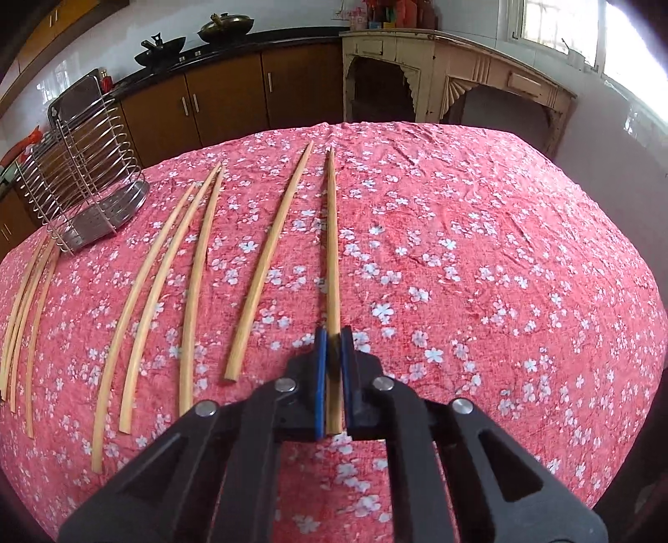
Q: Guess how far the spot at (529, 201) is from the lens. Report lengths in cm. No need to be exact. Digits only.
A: 21
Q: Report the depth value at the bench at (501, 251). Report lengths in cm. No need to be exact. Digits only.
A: 17
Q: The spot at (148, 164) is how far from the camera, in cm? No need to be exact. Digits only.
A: 102
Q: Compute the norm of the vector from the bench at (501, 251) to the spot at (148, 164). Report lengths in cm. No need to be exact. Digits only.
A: 151
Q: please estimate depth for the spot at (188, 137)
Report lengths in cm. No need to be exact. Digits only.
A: 101
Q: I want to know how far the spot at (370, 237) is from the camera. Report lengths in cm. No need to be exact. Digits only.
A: 17
